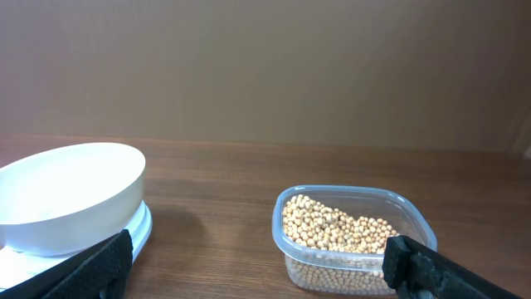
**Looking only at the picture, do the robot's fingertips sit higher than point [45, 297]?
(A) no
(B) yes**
B

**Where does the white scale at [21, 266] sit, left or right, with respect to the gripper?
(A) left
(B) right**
A

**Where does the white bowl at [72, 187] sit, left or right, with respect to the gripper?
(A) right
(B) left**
B

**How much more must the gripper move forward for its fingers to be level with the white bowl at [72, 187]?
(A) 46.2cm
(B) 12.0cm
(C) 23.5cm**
C

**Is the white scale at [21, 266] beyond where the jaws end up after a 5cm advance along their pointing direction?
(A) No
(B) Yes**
B

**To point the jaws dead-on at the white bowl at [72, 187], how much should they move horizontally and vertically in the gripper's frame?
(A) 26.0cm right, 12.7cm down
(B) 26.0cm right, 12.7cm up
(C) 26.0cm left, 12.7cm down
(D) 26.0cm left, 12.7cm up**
C

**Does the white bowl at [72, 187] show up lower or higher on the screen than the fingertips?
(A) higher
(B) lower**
A

